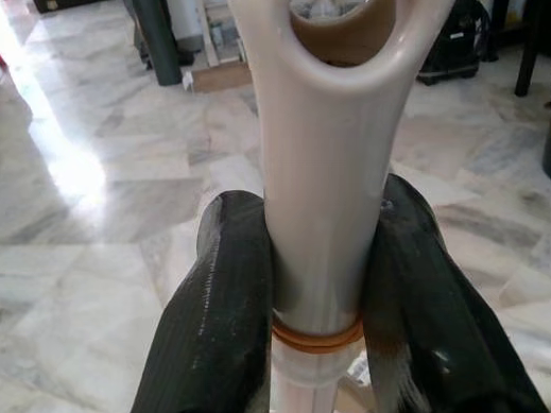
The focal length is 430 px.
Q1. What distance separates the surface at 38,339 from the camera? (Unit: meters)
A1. I'd estimate 1.062 m.

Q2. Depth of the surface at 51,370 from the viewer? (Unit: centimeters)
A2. About 99.5 cm.

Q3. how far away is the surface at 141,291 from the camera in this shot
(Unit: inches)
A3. 44.5 in or so.

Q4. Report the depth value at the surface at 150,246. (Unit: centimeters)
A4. About 125.0 cm from the camera.

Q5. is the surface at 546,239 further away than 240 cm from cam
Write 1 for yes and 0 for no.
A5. 0

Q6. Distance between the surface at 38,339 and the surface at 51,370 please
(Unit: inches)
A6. I get 4.2 in.

